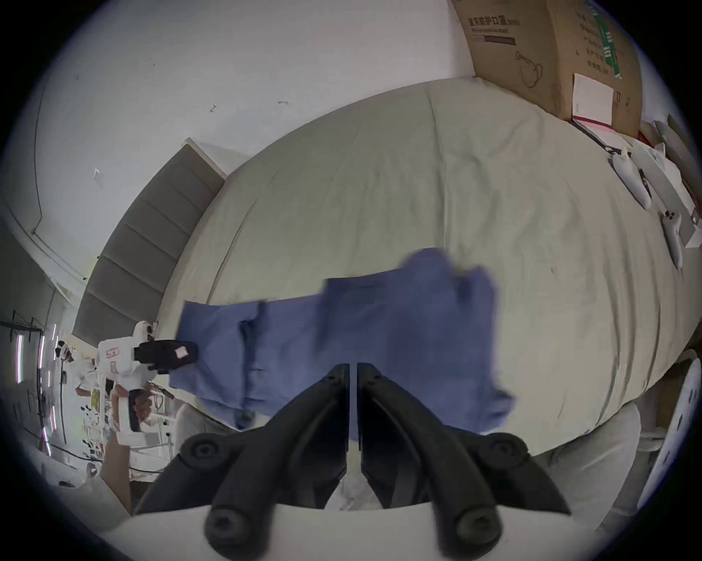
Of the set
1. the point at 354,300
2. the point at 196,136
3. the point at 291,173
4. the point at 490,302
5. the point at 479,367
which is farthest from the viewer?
the point at 196,136

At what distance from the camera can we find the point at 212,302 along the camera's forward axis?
15.54 inches

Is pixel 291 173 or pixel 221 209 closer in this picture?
pixel 291 173

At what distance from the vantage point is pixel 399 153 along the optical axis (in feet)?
1.183

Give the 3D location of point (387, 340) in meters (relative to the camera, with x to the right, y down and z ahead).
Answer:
(0.037, 0.060, 0.202)

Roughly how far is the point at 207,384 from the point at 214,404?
0.123 ft

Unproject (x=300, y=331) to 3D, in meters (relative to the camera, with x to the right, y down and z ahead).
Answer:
(-0.064, 0.064, 0.254)

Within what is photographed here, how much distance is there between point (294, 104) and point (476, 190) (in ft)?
3.258

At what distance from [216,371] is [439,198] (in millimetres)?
439

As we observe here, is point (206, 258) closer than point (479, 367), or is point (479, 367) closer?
point (479, 367)

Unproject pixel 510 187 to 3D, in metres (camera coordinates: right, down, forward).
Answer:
(0.232, -0.135, 0.223)

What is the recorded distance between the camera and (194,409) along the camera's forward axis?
28.5cm

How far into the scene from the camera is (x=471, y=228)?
22.5 cm

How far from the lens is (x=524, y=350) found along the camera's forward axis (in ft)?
0.474

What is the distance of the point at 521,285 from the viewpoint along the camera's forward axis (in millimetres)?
171

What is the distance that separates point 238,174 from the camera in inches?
35.51

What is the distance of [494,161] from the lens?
256 millimetres

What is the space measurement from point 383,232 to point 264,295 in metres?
0.215

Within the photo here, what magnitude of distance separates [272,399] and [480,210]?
14.37 inches

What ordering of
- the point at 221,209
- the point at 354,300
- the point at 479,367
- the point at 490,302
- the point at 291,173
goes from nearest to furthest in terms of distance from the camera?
the point at 479,367
the point at 490,302
the point at 354,300
the point at 291,173
the point at 221,209

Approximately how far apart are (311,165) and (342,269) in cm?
37.4

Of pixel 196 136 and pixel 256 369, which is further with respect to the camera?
pixel 196 136

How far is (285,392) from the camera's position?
0.222 meters
